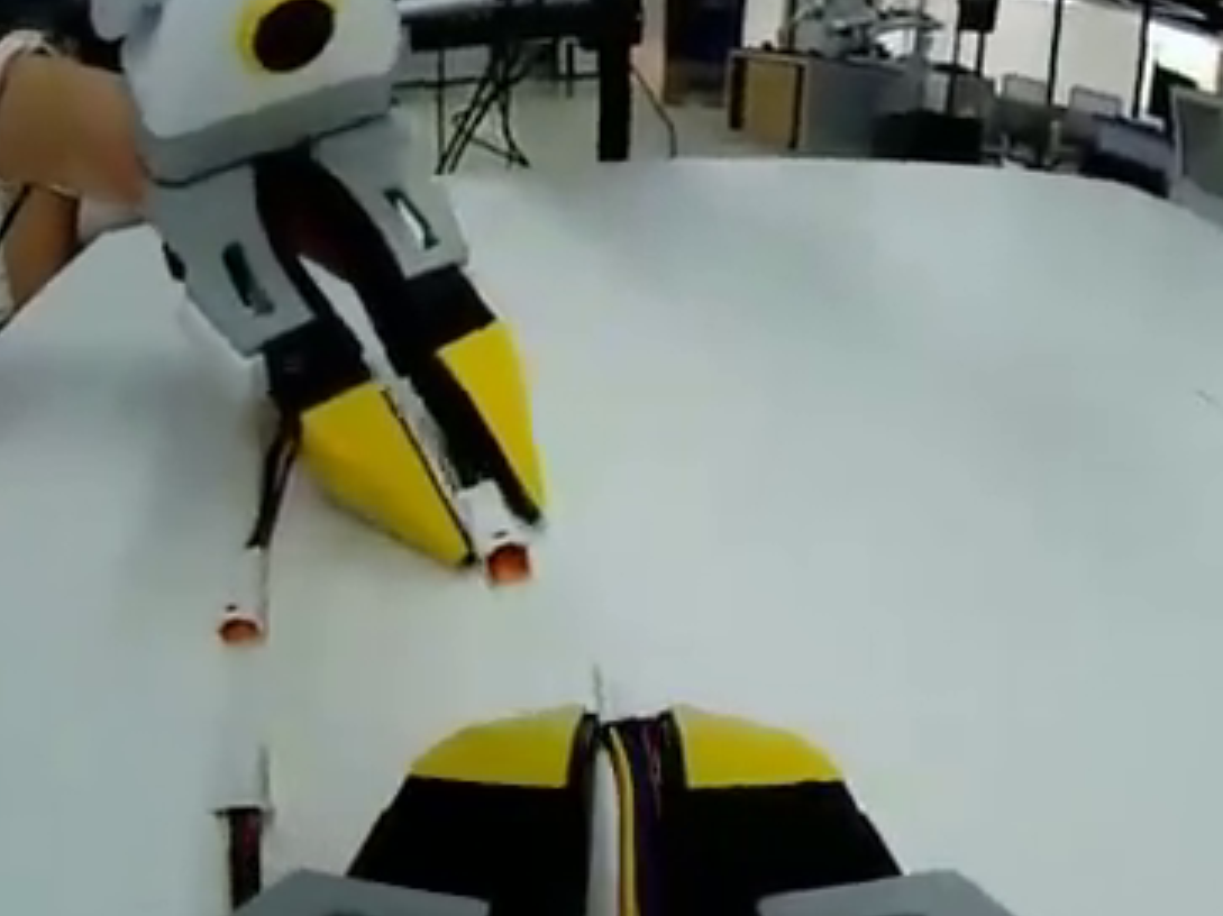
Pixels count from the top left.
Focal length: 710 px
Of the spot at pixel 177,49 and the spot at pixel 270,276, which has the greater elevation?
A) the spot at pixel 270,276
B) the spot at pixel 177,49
B
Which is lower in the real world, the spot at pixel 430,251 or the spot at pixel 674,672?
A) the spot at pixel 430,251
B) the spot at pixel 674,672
B
